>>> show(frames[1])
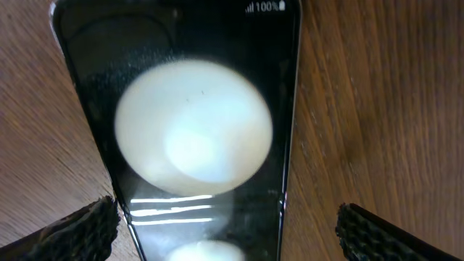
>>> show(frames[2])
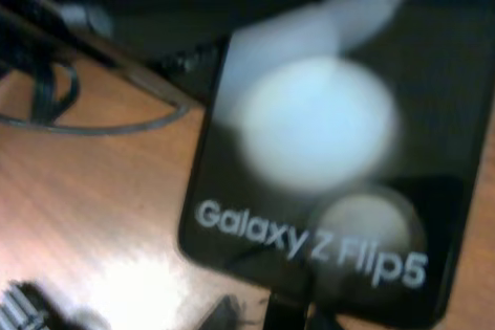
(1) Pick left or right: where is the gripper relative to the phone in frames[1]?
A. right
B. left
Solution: A
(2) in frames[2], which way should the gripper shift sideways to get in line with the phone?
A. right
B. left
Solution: A
